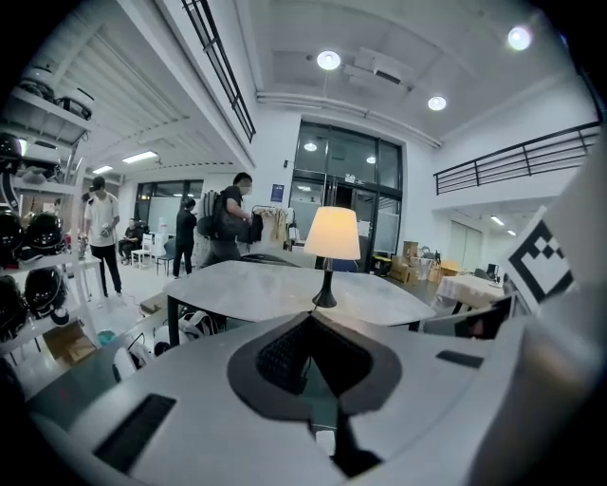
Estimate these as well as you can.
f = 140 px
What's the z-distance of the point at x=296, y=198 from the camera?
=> 3.70 m
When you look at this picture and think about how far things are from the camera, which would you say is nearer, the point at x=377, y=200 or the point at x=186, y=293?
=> the point at x=186, y=293
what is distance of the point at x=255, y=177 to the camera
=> 3.39 m
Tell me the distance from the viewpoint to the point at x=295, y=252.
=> 3.01 m
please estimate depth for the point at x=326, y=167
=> 3.79 m
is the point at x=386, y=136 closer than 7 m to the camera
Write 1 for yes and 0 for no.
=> 1
